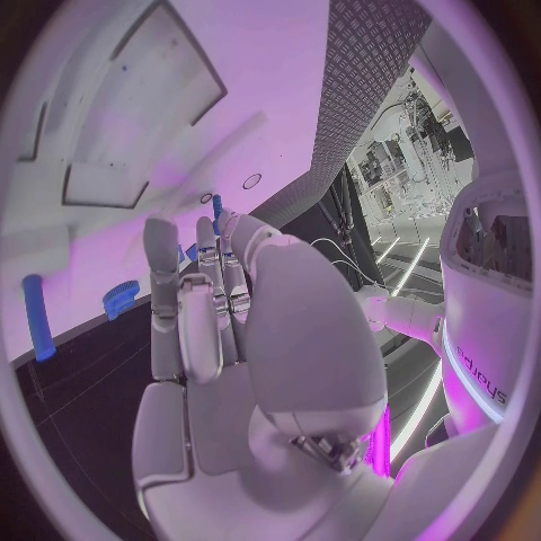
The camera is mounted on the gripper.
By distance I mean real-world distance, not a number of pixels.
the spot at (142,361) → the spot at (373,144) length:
413 centimeters
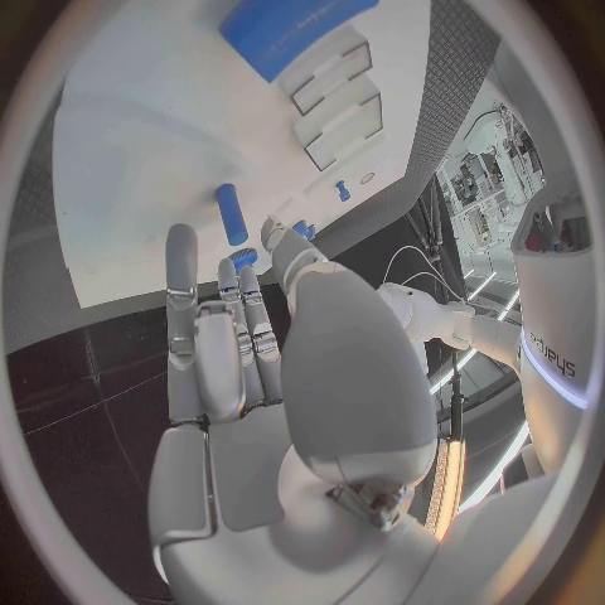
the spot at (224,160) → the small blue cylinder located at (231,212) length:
3 centimeters
